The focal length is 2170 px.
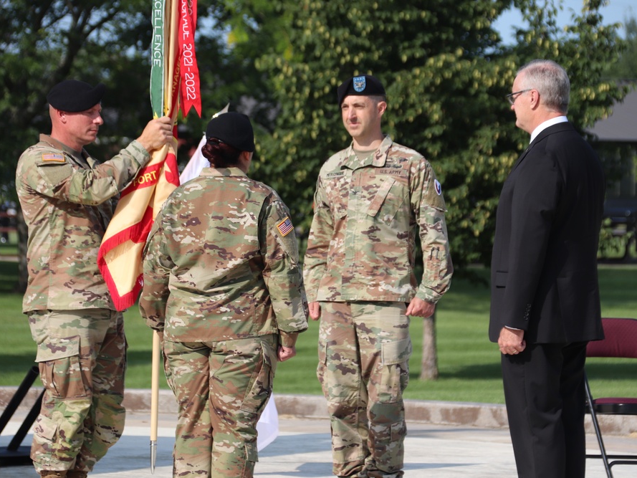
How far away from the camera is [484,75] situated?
80.0 ft

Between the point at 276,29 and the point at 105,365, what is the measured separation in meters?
41.0

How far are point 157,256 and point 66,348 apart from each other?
136cm

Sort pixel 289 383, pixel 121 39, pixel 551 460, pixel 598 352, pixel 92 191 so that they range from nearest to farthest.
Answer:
pixel 551 460, pixel 92 191, pixel 598 352, pixel 289 383, pixel 121 39

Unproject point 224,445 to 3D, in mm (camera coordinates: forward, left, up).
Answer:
(10211, 443, -973)

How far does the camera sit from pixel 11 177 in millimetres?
45380

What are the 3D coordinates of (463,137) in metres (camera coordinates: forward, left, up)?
(25.33, -1.69, 1.18)

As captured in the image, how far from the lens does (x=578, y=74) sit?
2517 cm

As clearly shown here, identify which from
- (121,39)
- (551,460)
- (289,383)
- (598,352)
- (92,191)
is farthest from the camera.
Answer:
(121,39)

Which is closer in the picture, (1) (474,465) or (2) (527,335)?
(2) (527,335)

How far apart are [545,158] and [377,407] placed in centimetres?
279

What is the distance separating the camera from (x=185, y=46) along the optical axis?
13.1 metres

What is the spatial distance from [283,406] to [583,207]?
10164 millimetres

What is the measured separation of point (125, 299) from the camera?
468 inches

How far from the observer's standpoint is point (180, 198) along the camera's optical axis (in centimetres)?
1031

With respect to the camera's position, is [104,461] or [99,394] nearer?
[99,394]

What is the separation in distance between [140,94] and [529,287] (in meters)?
42.9

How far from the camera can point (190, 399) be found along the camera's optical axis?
10.4 m

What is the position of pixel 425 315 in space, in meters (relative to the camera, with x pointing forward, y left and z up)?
(12.31, -0.61, -0.44)

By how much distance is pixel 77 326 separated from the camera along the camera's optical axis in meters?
11.7

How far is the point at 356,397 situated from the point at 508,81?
12.7 metres

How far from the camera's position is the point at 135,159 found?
11985 millimetres
